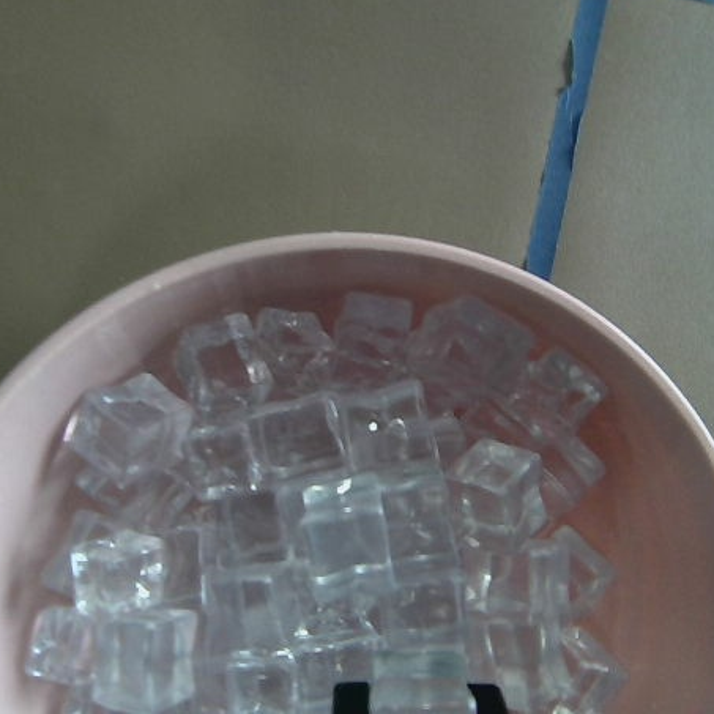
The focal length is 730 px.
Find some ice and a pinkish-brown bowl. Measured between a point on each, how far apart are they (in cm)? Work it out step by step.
Ice: at (126, 429), depth ≈ 19.6 cm
Pinkish-brown bowl: at (680, 618), depth ≈ 19.9 cm
Gap in the image plane ≈ 15.9 cm
Depth gap = 19.9 - 19.6 = 0.3 cm
Total distance = √(gap in the image plane² + depth gap²) = √(15.9² + 0.3²) = 15.9 cm
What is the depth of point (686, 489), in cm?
18.2
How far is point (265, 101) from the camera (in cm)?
25.3
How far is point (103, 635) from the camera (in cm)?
19.9
